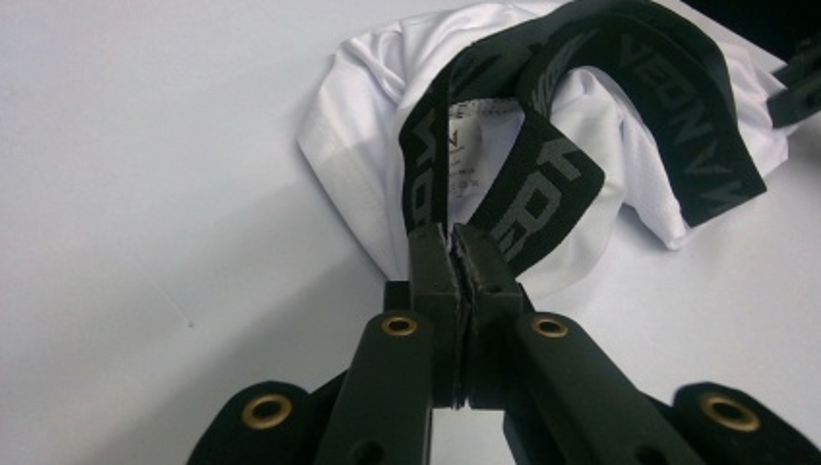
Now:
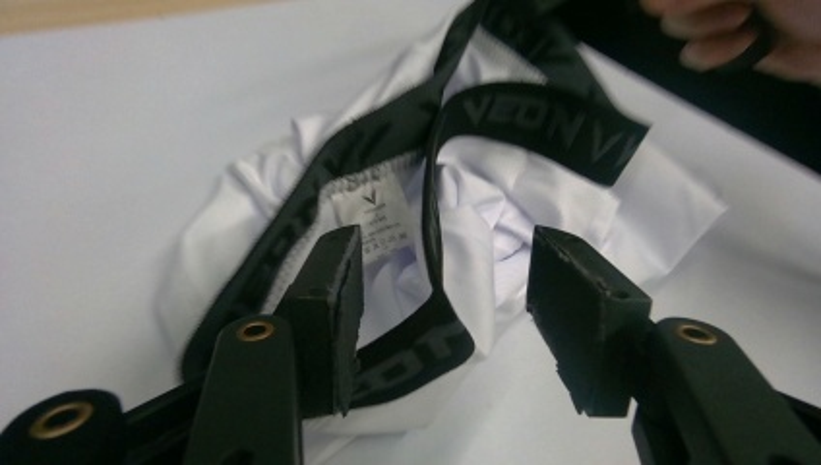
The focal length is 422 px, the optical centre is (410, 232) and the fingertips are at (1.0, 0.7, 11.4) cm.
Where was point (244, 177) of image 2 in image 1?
[360, 53]
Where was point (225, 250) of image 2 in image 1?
[354, 109]
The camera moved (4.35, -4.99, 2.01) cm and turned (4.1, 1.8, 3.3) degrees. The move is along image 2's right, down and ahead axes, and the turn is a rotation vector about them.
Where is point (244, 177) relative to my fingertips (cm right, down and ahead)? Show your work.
Match in image 1: (360, 53)
Lens distortion: small
Without the rotation = (360, 53) rotated by (-4.1, -1.8, -3.3) degrees = (339, 90)
Disparity in x = 339 - 244 = 95 px
Pixels from centre = 339 - 410 = -71 px
Depth = (focal length * move right - pixels from centre * move ahead) / disparity = (422 * 4.35 - (-71) * 2.01) / 95 = (1835.7 - (-142.71)) / 95 = 1978.41 / 95 = 20.8 cm
Right of the camera = (x - centre x) * depth / focal length = (244 - 410) * 20.8 / 422 = -8.2 cm
Down from the camera = (y - centre y) * depth / focal length = (177 - 232) * 20.8 / 422 = -2.7 cm
From the fingertips = (right, down, depth) - fingertips = (-8.2, -2.7, 20.8) - (1.0, 0.7, 11.4) = (-9.2, -3.4, 9.4) cm
Between the fingers? no
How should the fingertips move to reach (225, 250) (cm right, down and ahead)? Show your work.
Match in image 1: (354, 109)
Lens distortion: small
Without the rotation = (354, 109) rotated by (-4.1, -1.8, -3.3) degrees = (336, 144)
Disparity in x = 336 - 225 = 111 px
Pixels from centre = 336 - 410 = -74 px
Depth = (focal length * move right - pixels from centre * move ahead) / disparity = (422 * 4.35 - (-74) * 2.01) / 111 = (1835.7 - (-148.74)) / 111 = 1984.44 / 111 = 17.9 cm
Right of the camera = (x - centre x) * depth / focal length = (225 - 410) * 17.9 / 422 = -7.8 cm
Down from the camera = (y - centre y) * depth / focal length = (250 - 232) * 17.9 / 422 = 0.8 cm
From the fingertips = (right, down, depth) - fingertips = (-7.8, 0.8, 17.9) - (1.0, 0.7, 11.4) = (-8.8, 0.1, 6.5) cm
Between the fingers? no
